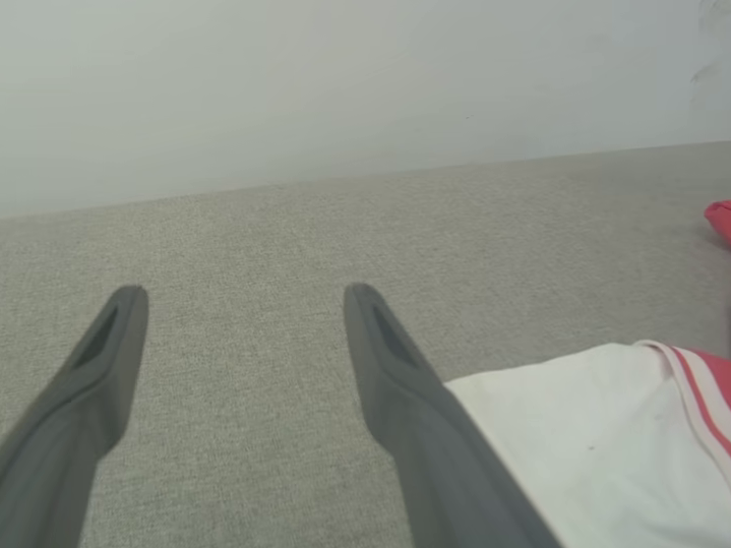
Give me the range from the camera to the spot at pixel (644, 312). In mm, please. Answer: 303 mm
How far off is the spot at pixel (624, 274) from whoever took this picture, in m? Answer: 0.334 m
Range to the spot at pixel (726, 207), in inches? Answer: 14.5 in
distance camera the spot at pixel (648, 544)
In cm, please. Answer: 19.0 cm
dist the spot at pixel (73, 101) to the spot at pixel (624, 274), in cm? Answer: 51.7 cm
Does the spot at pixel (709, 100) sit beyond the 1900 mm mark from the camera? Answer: no
